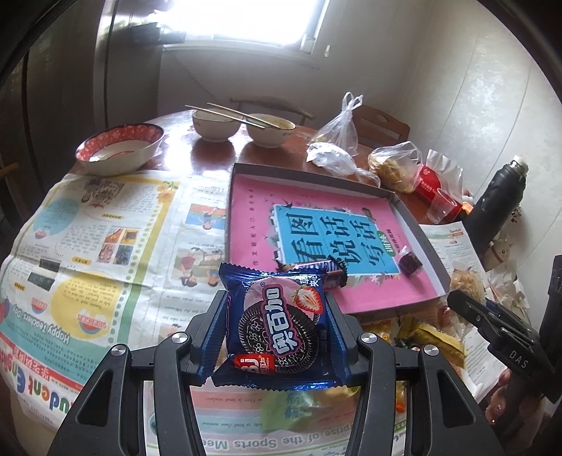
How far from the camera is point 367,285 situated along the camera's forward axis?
0.773 ft

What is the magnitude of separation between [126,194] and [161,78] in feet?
3.709

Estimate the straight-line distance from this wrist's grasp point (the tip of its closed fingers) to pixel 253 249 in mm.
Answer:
107

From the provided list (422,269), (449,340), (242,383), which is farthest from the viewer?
(422,269)

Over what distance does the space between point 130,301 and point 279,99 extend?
1.289 meters

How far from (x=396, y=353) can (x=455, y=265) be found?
16.74 inches

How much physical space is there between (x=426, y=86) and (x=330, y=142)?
3.569 ft

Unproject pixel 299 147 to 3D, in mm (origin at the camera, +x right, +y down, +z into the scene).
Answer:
(59, -238, 516)

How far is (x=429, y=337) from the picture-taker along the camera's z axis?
0.606 feet

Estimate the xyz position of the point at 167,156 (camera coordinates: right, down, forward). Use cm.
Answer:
(-20.3, -15.6, 34.7)

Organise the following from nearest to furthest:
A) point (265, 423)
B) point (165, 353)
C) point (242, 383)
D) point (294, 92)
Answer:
point (165, 353)
point (242, 383)
point (265, 423)
point (294, 92)

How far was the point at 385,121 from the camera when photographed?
1048mm

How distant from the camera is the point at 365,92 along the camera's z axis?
1077 mm

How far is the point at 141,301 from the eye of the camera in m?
0.167

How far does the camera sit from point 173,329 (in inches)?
6.30

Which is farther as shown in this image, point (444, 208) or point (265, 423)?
point (444, 208)

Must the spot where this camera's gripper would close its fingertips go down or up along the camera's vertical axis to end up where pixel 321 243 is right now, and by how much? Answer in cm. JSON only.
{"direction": "up", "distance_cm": 3.1}

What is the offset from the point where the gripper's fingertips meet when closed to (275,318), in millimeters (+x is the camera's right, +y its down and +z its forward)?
(0, 2, -32)

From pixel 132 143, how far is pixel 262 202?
1.003 feet

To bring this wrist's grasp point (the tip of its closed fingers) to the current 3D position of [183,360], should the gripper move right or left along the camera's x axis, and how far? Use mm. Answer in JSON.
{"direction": "left", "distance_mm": 35}

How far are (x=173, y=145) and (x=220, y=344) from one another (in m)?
0.428

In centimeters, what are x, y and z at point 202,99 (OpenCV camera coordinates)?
(-43.4, -82.1, 101.5)

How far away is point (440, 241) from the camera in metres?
0.381

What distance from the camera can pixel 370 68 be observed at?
944 millimetres

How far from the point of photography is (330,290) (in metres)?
0.219

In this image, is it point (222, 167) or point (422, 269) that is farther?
point (222, 167)

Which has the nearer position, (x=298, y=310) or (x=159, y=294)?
(x=298, y=310)
